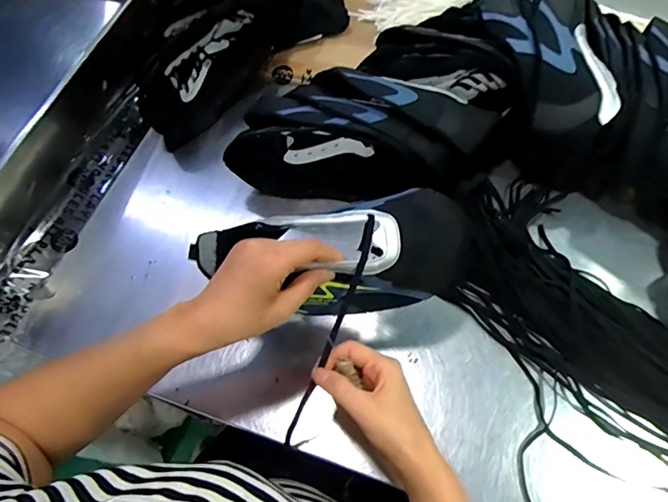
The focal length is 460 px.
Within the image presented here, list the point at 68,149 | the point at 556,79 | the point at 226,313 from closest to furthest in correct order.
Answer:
the point at 226,313
the point at 556,79
the point at 68,149

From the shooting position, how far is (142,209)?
0.64 m

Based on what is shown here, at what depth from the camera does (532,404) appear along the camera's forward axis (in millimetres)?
489

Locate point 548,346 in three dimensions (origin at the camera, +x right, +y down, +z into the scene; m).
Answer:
(0.232, 0.103, 0.502)

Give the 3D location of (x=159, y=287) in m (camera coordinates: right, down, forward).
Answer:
(-0.222, 0.046, 0.588)

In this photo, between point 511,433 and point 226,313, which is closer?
point 226,313

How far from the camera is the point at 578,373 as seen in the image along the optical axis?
0.49 meters

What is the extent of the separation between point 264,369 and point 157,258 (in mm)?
206

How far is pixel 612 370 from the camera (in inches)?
19.05

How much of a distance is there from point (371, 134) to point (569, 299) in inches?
11.14

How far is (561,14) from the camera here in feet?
1.76

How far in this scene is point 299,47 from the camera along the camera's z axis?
73.7 cm

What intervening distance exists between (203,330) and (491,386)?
0.32 meters

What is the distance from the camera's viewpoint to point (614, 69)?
1.832 ft

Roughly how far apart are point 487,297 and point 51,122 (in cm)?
62.8

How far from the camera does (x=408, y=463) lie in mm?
368

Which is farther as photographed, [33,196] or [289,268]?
[33,196]

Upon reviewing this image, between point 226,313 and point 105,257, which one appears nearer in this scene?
point 226,313

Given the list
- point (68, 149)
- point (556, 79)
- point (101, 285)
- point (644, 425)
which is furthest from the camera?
point (68, 149)

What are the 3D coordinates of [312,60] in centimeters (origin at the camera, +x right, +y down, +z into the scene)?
(-3.5, -30.6, 74.7)

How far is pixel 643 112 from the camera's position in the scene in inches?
20.94

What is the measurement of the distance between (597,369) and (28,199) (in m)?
0.73

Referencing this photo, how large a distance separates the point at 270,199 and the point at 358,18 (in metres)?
0.36
